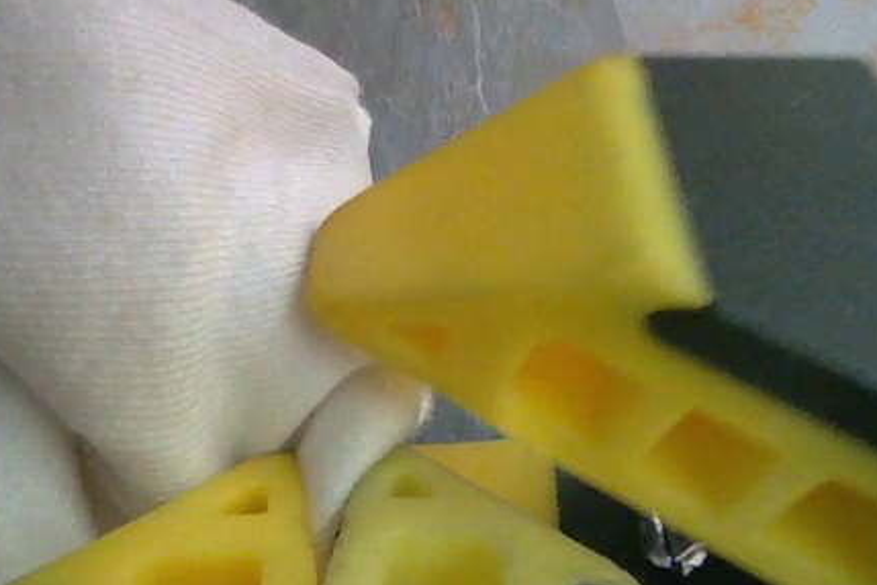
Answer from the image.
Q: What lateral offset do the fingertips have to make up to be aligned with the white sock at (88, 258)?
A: 2.4 cm to the left
